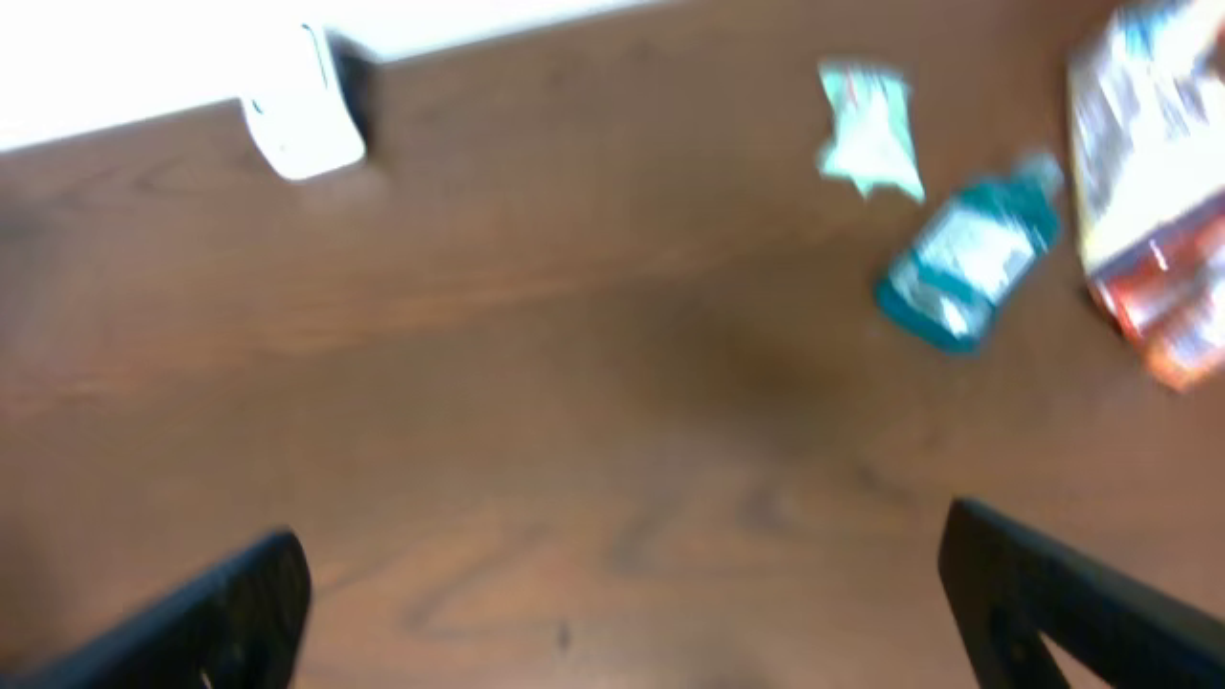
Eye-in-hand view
Depth-wise, which is further back, the bottle or the scanner?
the scanner
Edge to edge, how wide is the bottle?
0.072 m
Estimate, in the real 3D scene, the distance from the scanner seen at (303, 115) to the bottle seen at (967, 259).
0.552 m
